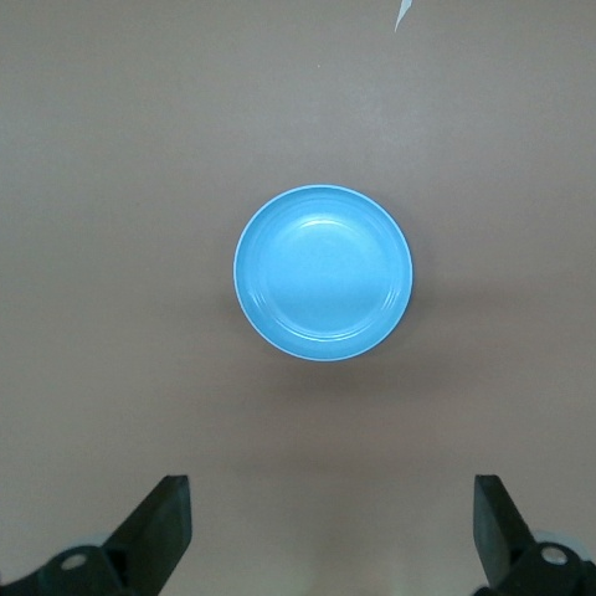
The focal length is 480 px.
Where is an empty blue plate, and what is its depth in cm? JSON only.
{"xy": [323, 273], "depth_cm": 54.7}
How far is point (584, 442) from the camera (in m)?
0.600
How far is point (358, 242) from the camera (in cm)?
53.9
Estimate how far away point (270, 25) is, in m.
0.498
